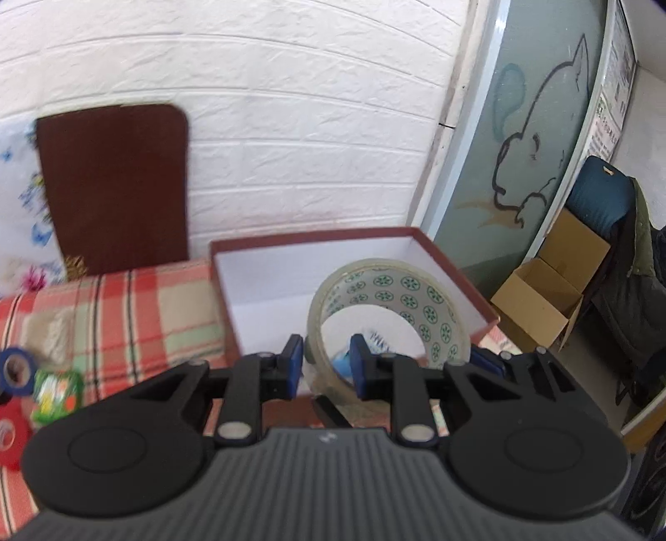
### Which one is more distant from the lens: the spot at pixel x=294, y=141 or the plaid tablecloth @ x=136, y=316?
The spot at pixel x=294, y=141 is more distant.

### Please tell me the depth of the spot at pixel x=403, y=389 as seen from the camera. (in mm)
78 mm or so.

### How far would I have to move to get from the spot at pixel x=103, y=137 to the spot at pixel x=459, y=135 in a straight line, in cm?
65.0 cm or so.

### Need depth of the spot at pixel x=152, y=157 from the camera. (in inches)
13.4 in or so.

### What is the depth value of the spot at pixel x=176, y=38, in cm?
Its depth is about 27.6 cm.

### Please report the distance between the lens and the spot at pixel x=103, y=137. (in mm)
287 mm or so.

